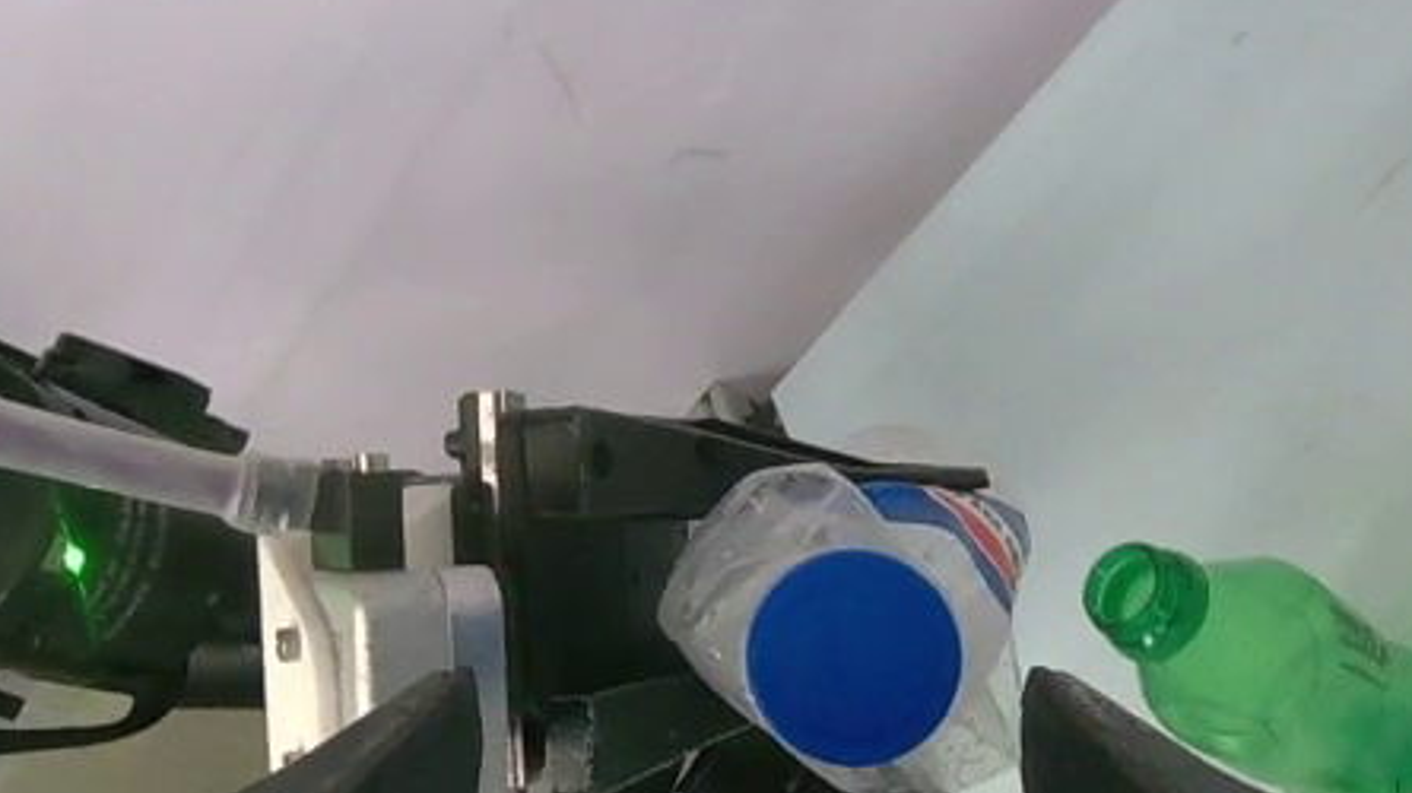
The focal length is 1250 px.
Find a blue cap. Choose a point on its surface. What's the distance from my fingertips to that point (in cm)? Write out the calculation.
Where the fingertips would meet: pixel (749, 687), depth ~ 14.9 cm
Blue cap: pixel (855, 651), depth ~ 16.9 cm
Forward = object depth - fingertip depth = 16.9 - 14.9 = 2.0 cm
Right of the fingertips ~ 1.4 cm
Down from the fingertips ~ -0.3 cm
Distance = sqrt(forward**2 + right**2 + down**2) = sqrt(2.0**2 + 1.4**2 + (-0.3)**2) = 2.5 cm
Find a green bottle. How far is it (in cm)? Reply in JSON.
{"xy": [1264, 674], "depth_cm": 34.1}
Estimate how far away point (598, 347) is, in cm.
83.3
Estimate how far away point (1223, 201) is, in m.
0.577
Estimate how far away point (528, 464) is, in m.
0.246
